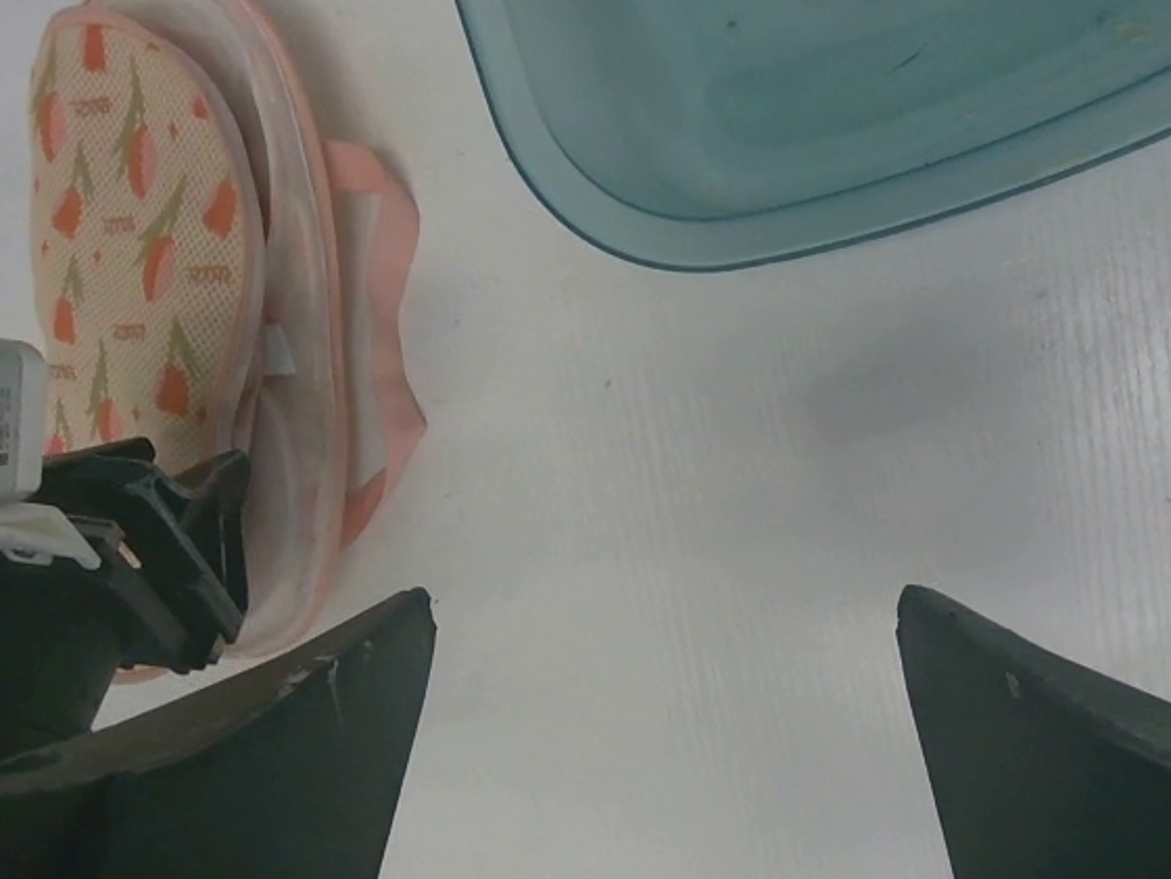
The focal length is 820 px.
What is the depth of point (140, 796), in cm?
6.8
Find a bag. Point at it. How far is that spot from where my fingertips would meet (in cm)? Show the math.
Where the fingertips would meet: pixel (662, 608), depth ≈ 14.9 cm
Bag: pixel (211, 324), depth ≈ 33.6 cm
Ahead = object depth - fingertip depth = 33.6 - 14.9 = 18.7 cm
Right of the fingertips ≈ -19.0 cm
Down from the fingertips ≈ -9.6 cm
Straight-line distance = √(ahead² + right² + down²) = √(18.7² + (-19.0)² + (-9.6)²) = 28.3 cm
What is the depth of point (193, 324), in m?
0.338
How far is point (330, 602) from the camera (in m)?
0.419
